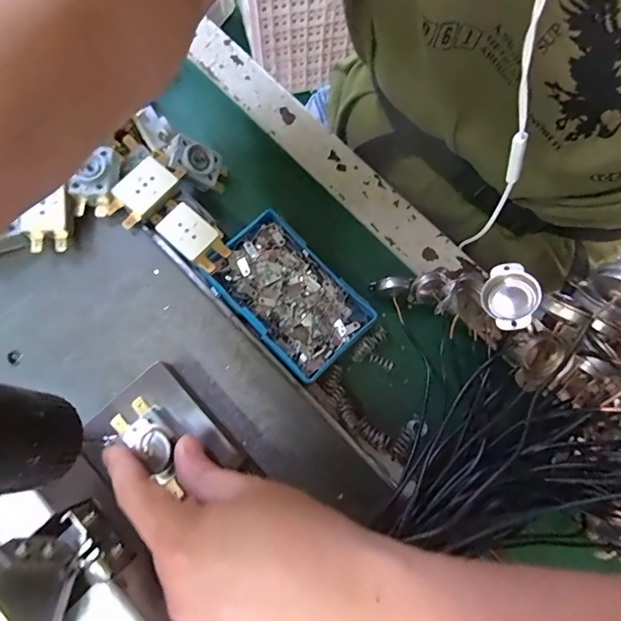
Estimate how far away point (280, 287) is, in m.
0.302
